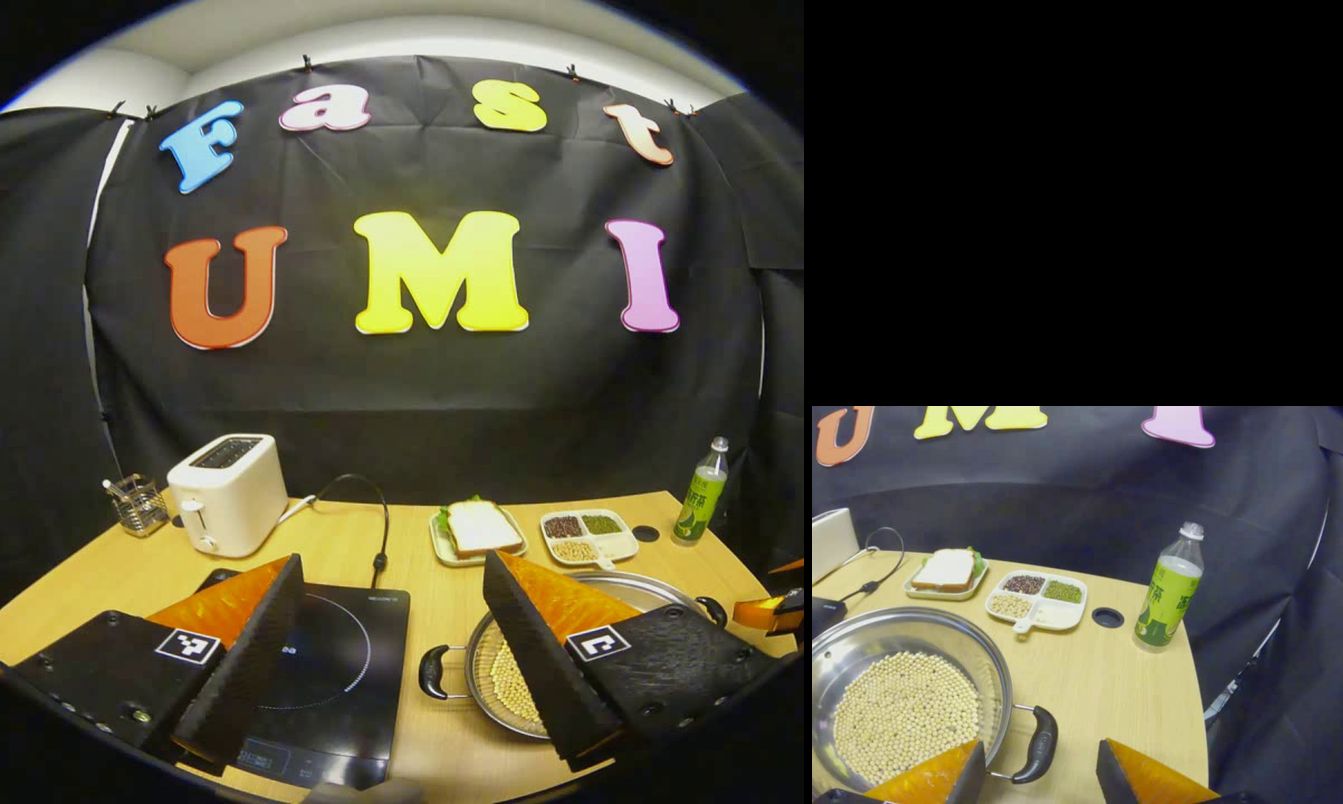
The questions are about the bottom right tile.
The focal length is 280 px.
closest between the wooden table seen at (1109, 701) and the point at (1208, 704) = the wooden table seen at (1109, 701)
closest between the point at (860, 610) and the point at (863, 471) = the point at (860, 610)
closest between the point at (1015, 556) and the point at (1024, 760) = the point at (1024, 760)
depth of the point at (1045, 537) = 68 cm
